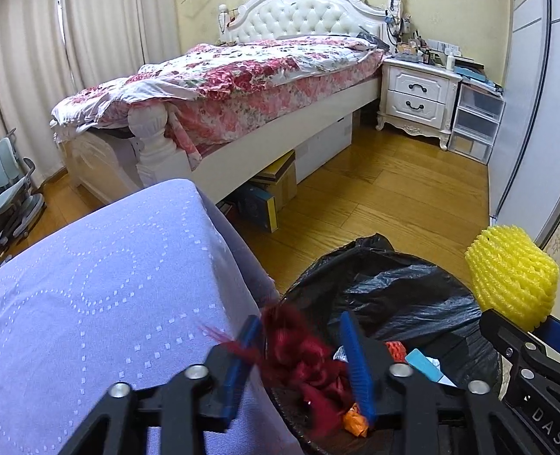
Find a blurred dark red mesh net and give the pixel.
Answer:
(301,354)

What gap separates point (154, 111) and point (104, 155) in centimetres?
50.2

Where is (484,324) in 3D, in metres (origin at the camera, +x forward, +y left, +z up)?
(0.114, -0.119, -0.054)

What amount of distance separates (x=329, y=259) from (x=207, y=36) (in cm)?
336.6

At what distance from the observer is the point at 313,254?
0.961 meters

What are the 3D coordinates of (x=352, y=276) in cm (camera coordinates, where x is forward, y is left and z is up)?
(33.5, -9.4, -6.3)

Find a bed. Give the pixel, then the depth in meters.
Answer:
(253, 76), 0.708 meters

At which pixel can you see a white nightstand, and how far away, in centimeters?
(419, 94), 142.4 centimeters

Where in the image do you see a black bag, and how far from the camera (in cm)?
(410, 285), 30.9 cm

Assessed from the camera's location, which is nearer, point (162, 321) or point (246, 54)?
point (162, 321)

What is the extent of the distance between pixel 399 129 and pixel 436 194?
83.4 centimetres

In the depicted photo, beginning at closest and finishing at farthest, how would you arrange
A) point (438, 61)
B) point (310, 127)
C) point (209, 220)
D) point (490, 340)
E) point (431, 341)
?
point (490, 340) → point (209, 220) → point (431, 341) → point (310, 127) → point (438, 61)

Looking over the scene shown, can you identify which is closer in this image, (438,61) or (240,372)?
(240,372)

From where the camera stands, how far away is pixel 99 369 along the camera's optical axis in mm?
118

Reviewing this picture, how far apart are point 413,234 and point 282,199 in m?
0.563

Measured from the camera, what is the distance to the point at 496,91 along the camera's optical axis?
110.7 cm

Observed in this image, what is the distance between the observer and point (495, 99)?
1.144 meters

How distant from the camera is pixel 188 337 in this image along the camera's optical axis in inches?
5.18

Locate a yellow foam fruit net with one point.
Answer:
(512, 276)

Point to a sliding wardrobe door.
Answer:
(523, 135)

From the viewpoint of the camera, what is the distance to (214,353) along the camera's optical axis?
0.085 metres

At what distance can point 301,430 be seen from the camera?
0.594 feet

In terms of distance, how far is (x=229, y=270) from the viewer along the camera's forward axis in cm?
20.5
